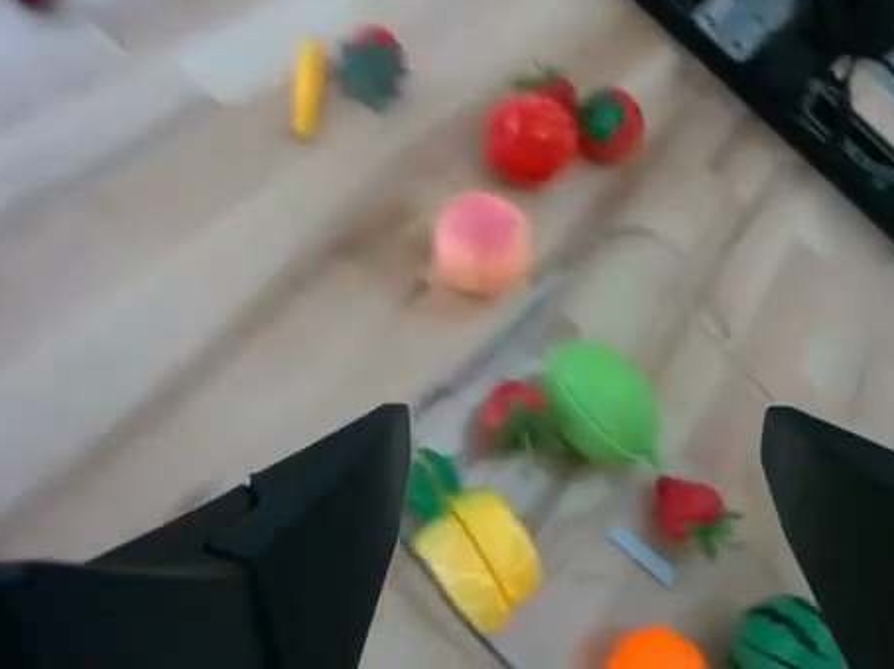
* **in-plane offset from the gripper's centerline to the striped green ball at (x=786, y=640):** Right: 10.5 cm and down: 17.8 cm.
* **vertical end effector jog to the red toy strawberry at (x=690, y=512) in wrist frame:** Down: 14.9 cm.
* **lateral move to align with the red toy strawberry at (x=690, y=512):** Right: 7.1 cm.
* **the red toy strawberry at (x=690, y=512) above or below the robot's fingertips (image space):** Below.
